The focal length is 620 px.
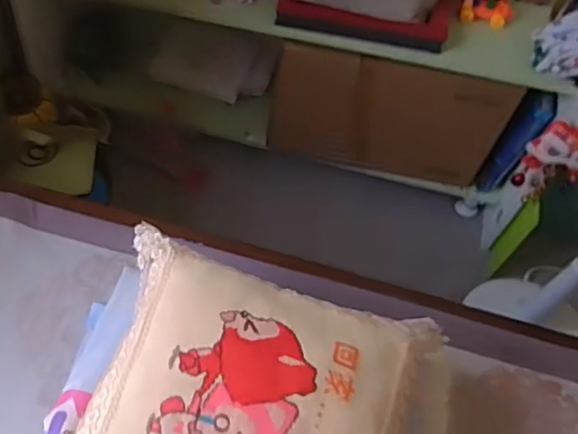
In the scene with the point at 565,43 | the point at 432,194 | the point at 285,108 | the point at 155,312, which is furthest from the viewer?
the point at 432,194

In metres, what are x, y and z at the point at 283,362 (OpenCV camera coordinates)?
(-0.013, 0.169, 0.733)

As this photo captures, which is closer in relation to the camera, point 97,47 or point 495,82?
point 495,82

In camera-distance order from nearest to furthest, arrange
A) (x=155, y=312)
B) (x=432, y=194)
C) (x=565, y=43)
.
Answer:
(x=155, y=312)
(x=565, y=43)
(x=432, y=194)

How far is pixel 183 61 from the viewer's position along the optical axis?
5.531ft

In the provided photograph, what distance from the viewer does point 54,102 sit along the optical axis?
1578 millimetres

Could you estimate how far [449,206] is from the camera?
1.783m

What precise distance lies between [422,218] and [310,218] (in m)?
0.301

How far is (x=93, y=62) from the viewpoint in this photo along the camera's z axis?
5.330ft

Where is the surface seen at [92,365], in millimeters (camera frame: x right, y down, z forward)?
(-259, 195, 775)

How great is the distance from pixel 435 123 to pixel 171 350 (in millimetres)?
1028

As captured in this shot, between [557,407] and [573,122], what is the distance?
612mm

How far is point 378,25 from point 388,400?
879 mm

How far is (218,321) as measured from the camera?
0.738m

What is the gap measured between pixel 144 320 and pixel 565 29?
107.4cm

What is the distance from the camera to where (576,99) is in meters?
1.387

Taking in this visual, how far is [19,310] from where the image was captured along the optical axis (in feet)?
3.085

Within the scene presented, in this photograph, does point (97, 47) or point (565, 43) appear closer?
point (565, 43)

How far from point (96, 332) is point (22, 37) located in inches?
37.92

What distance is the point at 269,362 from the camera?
0.730 meters

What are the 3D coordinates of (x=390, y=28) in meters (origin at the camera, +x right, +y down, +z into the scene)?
(0.195, -0.396, 1.381)

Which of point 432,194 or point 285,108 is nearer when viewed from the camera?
point 285,108

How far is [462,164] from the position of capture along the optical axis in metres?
1.659
